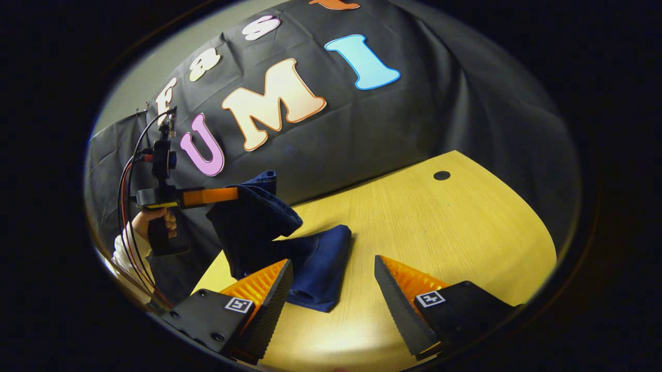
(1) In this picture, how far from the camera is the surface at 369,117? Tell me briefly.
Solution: 47.8 centimetres, roughly.
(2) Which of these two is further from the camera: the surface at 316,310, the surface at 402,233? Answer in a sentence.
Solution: The surface at 402,233, it's more distant.
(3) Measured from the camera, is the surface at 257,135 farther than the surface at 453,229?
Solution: yes
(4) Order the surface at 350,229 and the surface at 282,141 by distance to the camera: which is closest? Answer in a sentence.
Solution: It's the surface at 350,229.
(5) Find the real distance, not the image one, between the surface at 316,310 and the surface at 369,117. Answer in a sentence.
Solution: My estimate is 59.5 centimetres.
